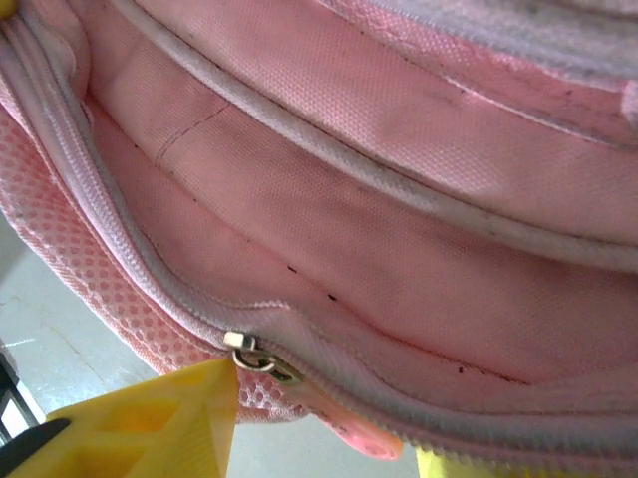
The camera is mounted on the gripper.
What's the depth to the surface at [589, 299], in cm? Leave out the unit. 7.6
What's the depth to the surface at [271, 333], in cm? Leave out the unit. 7.7
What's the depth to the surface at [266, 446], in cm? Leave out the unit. 16.4
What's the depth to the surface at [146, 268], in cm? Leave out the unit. 8.4
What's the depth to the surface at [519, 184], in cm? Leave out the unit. 7.2
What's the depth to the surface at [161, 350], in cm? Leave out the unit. 9.4
